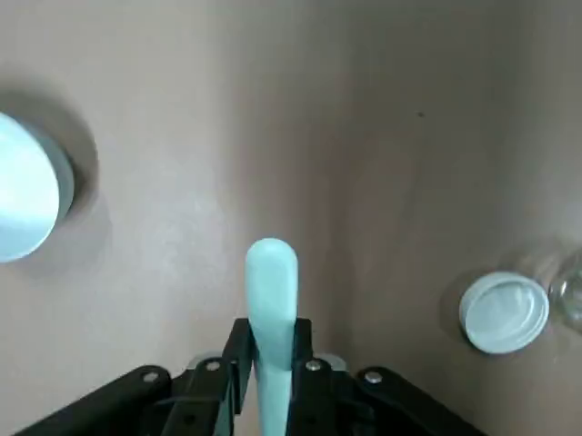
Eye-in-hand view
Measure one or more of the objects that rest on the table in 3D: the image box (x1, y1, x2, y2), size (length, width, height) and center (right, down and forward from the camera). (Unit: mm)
1. white round lid: [459, 272, 549, 354], [88, 86, 17], [213, 96, 356] mm

